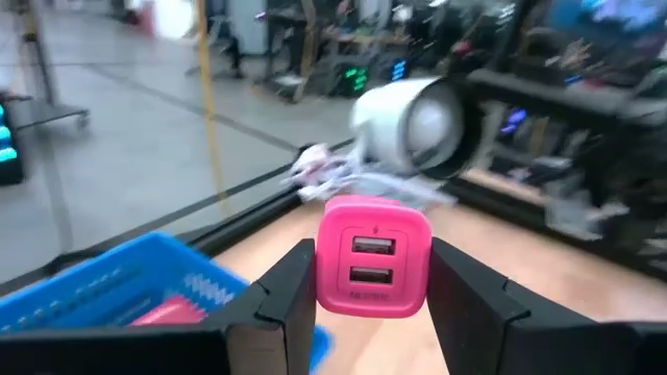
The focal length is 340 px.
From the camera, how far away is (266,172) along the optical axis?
2425 mm

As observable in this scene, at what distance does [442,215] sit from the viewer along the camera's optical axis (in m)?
0.454

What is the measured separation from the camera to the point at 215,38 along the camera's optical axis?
183.66 inches

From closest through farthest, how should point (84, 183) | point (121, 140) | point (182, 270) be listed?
point (182, 270) → point (84, 183) → point (121, 140)

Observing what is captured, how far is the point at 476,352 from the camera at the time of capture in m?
0.070

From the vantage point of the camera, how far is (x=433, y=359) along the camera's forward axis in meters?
0.251

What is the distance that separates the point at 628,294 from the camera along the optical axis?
1.185 ft

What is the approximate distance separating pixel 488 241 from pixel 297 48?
14.015 ft

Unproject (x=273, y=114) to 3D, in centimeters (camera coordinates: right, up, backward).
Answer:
(-68.1, 83.7, -366.7)

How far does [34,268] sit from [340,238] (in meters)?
1.783

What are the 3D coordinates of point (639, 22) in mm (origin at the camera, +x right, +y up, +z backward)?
(658, 366, -727)

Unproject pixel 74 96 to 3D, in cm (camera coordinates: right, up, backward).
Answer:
(-248.5, 90.0, -316.9)

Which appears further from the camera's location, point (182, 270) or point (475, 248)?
point (475, 248)

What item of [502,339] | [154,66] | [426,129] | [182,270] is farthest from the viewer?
[154,66]

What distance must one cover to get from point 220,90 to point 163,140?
1755 millimetres

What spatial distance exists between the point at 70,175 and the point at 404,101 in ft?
7.693

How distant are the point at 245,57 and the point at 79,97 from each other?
6.803 ft

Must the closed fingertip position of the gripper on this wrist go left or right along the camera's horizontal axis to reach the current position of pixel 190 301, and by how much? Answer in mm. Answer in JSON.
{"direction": "left", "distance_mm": 111}

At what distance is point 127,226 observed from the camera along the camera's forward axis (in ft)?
5.472

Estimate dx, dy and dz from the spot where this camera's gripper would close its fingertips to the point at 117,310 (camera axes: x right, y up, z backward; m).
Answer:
(-0.156, -0.061, -0.113)

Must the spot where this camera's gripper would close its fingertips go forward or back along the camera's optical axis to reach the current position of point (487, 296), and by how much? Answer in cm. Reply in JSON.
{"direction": "back", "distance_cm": 4.2}

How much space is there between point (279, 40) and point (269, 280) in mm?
4669

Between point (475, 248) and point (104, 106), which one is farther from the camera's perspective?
point (104, 106)

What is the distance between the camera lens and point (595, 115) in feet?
2.378

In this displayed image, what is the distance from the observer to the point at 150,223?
1.716 m

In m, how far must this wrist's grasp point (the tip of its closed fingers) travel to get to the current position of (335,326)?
0.177

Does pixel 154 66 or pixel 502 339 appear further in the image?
pixel 154 66
